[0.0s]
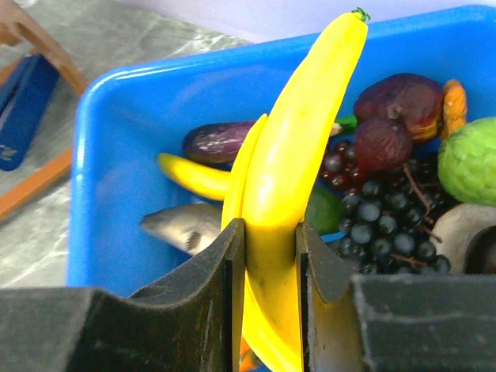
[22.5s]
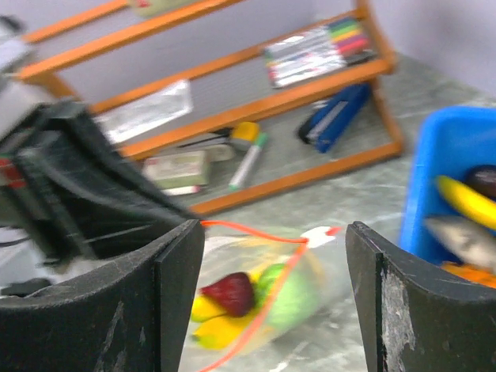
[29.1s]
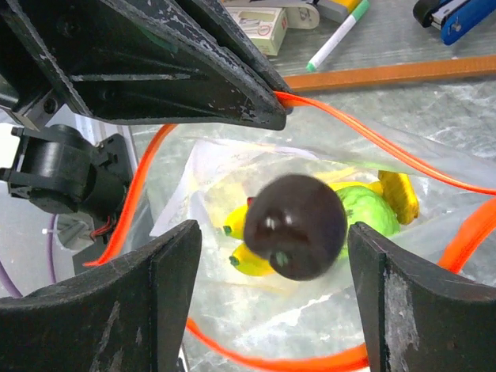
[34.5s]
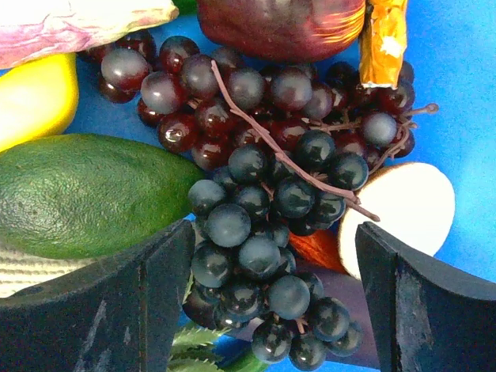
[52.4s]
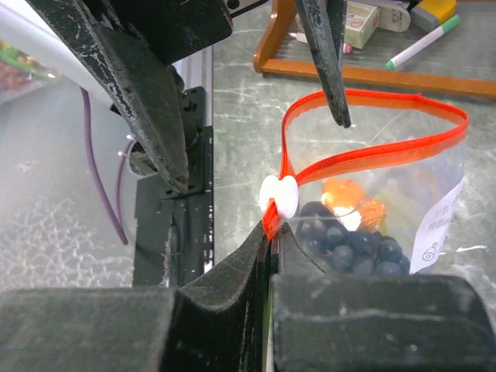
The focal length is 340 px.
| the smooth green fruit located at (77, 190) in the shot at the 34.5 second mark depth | 152 millimetres |
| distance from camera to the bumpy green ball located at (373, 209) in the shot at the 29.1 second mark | 262 millimetres |
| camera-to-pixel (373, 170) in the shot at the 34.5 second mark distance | 187 millimetres |
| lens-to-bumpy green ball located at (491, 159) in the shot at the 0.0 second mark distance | 231 millimetres |
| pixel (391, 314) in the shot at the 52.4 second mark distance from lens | 30 millimetres |
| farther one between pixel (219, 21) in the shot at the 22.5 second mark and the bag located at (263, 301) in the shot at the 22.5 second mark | Pixel (219, 21) in the shot at the 22.5 second mark |
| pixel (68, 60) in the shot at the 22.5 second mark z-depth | 430 millimetres |
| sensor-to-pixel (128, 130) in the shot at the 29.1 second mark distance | 545 millimetres |
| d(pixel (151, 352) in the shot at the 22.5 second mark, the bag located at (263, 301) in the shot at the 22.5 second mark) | 306 millimetres |
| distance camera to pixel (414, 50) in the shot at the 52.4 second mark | 444 millimetres |
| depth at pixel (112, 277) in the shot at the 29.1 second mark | 88 millimetres |
